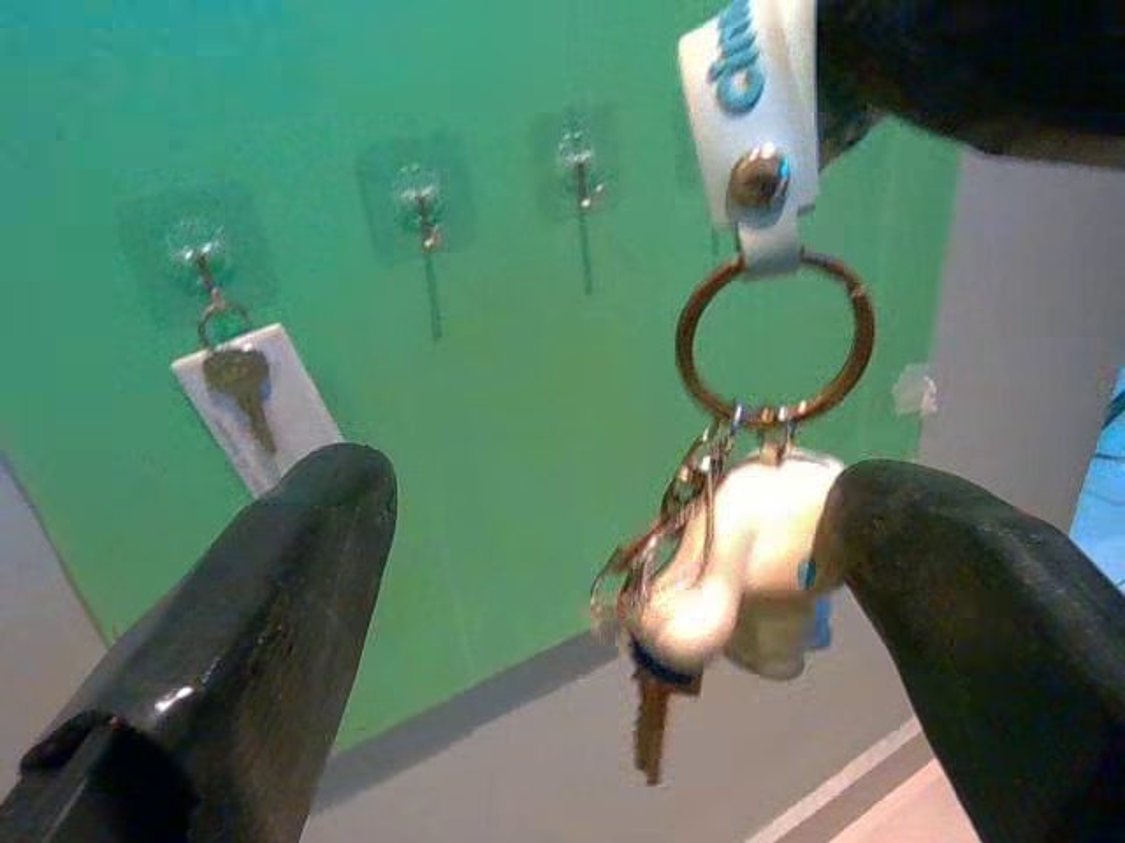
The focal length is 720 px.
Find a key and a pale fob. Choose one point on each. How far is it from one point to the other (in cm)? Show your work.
Key: pixel (236, 373), depth ~ 30.9 cm
Pale fob: pixel (732, 596), depth ~ 10.3 cm
Gap across the image ~ 17.3 cm
Depth gap = 30.9 - 10.3 = 20.6 cm
Straight-line distance = sqrt(gap across the image**2 + depth gap**2) = sqrt(17.3**2 + 20.6**2) = 26.9 cm
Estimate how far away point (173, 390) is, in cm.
30.8
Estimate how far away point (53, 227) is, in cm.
26.8
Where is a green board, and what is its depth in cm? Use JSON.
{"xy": [248, 136], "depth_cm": 29.1}
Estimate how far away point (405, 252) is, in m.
0.340
